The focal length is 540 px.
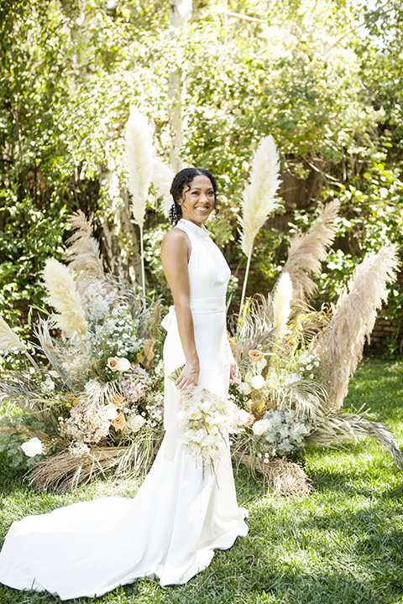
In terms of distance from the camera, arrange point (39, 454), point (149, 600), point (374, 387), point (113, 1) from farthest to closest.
1. point (113, 1)
2. point (374, 387)
3. point (39, 454)
4. point (149, 600)

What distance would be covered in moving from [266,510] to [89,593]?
1.08m

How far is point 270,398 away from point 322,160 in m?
4.67

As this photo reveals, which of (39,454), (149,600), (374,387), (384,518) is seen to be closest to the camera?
(149,600)

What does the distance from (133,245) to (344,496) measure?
14.6 feet

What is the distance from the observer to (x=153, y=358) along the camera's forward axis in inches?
142

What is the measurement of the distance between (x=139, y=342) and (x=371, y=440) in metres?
1.86

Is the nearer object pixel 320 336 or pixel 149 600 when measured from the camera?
pixel 149 600

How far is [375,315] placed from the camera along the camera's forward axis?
3.36 m

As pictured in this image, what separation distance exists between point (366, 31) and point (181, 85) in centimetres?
293

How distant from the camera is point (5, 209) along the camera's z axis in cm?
623

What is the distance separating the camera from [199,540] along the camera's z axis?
242 cm

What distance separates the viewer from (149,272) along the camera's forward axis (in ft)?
24.1

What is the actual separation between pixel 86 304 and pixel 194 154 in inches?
109

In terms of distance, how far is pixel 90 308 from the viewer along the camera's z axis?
146 inches

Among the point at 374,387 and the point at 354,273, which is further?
the point at 374,387

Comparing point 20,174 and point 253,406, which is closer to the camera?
point 253,406

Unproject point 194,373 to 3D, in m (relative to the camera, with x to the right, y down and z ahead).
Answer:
(-0.03, 0.31, 2.31)

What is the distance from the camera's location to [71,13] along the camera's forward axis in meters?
6.27

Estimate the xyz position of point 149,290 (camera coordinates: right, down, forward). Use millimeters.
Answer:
(-650, -140, 6699)

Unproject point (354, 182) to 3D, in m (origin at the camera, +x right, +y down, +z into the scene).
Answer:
(2.02, -1.58, 7.14)

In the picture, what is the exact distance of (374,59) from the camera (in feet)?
22.2

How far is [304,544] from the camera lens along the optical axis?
2.52 meters
